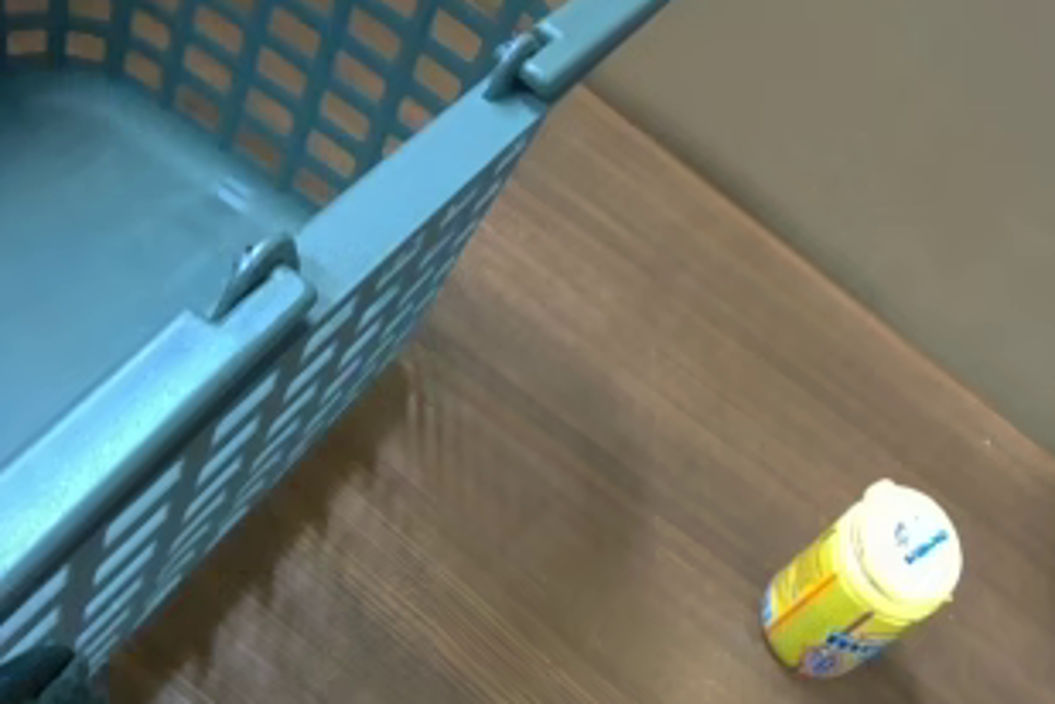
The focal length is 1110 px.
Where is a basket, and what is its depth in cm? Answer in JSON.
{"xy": [585, 5], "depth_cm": 29.5}
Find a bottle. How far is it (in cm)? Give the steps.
Position in the image: (862, 589)
Edge pixels: (816, 536), (906, 630)
Size in the image = √((906 − 816)² + (630 − 536)²) = 130 px
Physical size ≈ 5.5 cm
Depth = focal length × physical size ÷ size in the image = 1110 × 5.5 ÷ 130 = 47.0 cm
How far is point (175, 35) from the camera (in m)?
0.51
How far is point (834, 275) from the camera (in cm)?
74.7
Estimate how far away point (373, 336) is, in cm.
39.6
